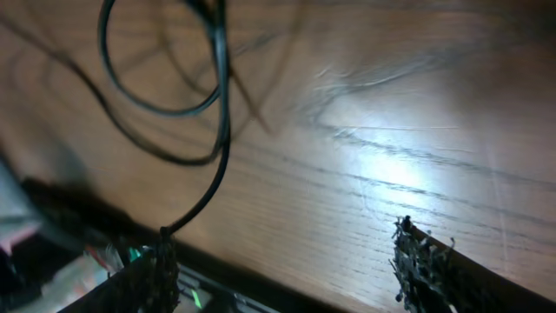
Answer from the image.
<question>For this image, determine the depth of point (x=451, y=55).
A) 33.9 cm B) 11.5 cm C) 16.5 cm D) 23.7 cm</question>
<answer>B)</answer>
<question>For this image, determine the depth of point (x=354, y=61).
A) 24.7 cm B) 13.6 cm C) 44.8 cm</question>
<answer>B)</answer>
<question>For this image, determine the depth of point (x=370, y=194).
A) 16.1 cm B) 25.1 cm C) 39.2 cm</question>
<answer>A)</answer>
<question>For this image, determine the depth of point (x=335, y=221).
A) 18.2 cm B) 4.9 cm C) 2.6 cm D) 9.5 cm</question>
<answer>A)</answer>
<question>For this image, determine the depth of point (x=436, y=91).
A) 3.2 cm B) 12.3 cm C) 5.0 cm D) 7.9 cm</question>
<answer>B)</answer>
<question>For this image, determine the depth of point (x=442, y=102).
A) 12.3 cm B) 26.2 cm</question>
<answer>A)</answer>
